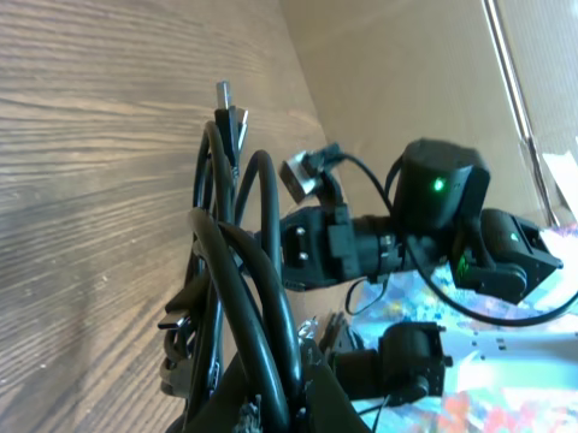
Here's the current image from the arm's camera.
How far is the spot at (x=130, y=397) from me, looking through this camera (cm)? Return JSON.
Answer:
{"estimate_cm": 26.2}
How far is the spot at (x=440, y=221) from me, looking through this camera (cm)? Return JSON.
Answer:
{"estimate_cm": 34.1}
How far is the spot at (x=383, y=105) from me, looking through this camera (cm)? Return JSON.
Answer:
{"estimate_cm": 96.3}
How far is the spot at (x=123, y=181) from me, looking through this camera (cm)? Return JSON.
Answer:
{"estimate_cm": 31.5}
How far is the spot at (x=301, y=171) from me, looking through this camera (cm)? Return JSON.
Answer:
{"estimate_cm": 36.9}
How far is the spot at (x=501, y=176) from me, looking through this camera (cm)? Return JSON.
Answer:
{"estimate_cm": 91.8}
